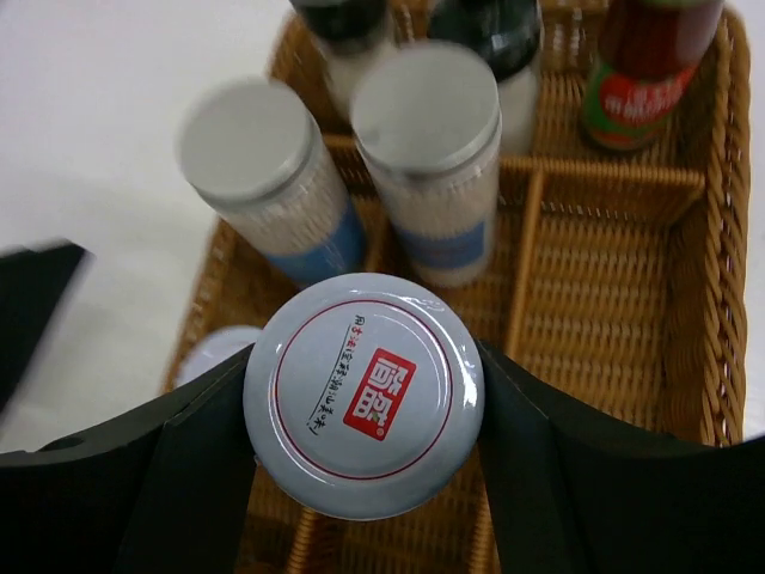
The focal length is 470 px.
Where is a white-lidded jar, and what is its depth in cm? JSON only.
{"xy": [254, 156], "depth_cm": 18.8}
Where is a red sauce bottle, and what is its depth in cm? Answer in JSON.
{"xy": [654, 42], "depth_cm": 21.6}
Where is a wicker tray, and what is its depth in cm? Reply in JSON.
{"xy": [610, 292], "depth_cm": 28.9}
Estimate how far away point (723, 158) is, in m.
0.249
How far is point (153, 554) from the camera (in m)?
0.073
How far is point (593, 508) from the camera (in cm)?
6.0
